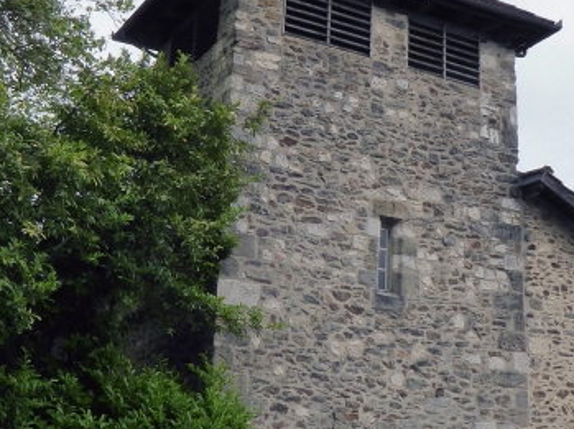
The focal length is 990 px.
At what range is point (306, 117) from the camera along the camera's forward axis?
38.1 feet

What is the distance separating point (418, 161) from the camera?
39.7 ft

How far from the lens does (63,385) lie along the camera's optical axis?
940 centimetres

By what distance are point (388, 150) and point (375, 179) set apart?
46cm

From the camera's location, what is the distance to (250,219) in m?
10.9

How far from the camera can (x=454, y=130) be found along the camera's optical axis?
1245 centimetres

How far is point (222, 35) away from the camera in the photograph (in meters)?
11.8

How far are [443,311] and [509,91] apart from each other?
10.7 ft

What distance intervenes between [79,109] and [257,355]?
3.13 m

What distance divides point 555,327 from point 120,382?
5.90 meters

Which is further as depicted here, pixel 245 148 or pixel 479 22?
pixel 479 22

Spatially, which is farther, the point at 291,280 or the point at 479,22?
the point at 479,22

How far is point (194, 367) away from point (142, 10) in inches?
225

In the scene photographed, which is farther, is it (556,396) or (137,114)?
(556,396)

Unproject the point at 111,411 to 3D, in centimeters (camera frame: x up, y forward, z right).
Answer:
(-187, 939, -166)

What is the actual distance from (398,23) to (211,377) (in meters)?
5.31

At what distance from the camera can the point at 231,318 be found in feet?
32.7

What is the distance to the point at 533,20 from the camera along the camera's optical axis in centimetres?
1283

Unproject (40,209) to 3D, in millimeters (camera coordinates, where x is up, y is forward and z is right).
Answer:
(43, 9191, -2259)

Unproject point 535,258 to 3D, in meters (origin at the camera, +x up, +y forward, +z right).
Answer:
(-0.58, 12.80, 3.24)

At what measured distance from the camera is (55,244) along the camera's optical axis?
9523mm
